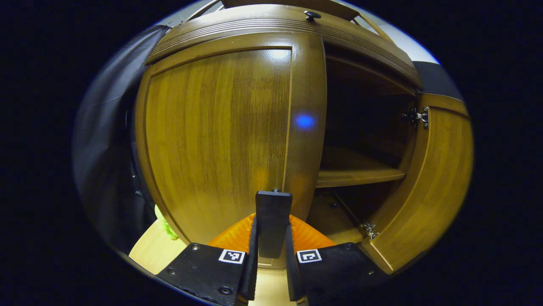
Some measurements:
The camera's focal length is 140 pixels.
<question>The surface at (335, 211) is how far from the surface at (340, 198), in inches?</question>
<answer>approximately 3 in</answer>
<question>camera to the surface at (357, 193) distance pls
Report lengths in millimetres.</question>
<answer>approximately 369 mm</answer>
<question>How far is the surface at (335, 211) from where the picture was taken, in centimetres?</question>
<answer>approximately 41 cm</answer>
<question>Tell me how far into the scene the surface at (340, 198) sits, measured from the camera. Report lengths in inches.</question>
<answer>approximately 18 in</answer>
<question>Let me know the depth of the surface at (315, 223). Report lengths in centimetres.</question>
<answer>approximately 36 cm</answer>
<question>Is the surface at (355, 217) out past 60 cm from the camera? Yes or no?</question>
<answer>no</answer>
